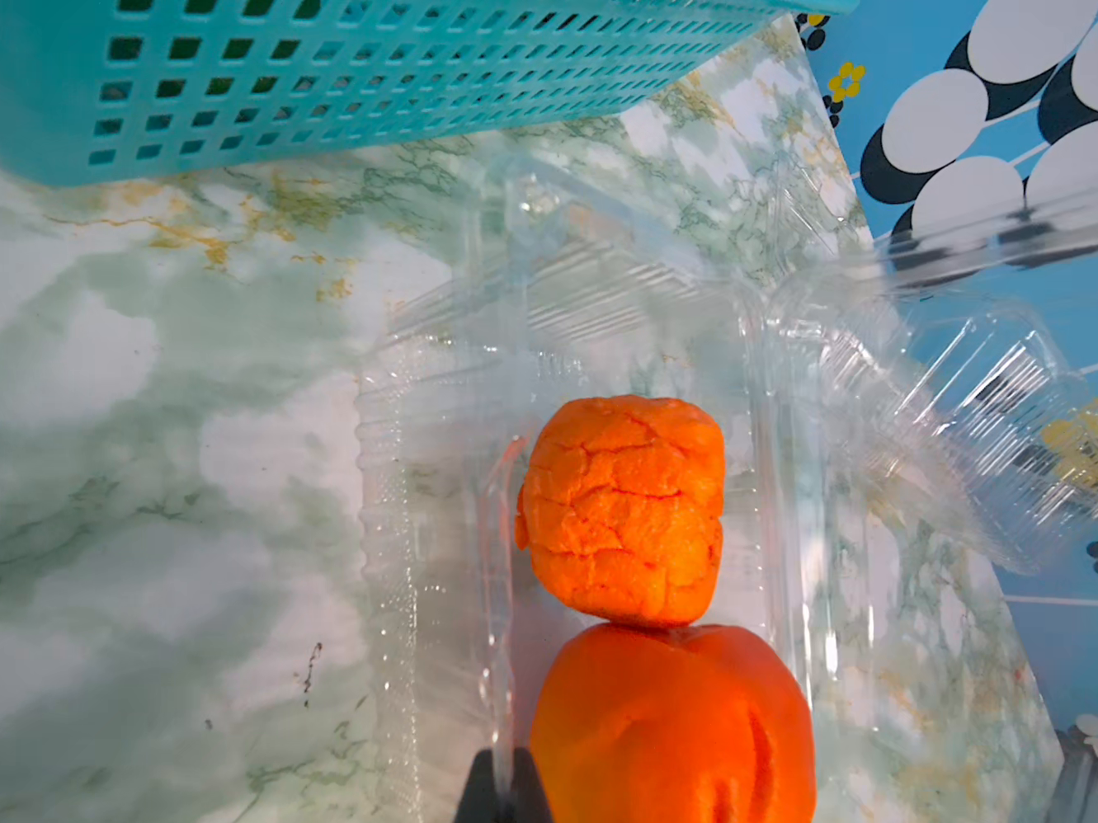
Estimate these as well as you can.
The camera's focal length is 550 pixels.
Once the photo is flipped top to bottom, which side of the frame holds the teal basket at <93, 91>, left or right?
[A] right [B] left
B
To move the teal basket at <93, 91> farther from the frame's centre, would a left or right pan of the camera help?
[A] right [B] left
A
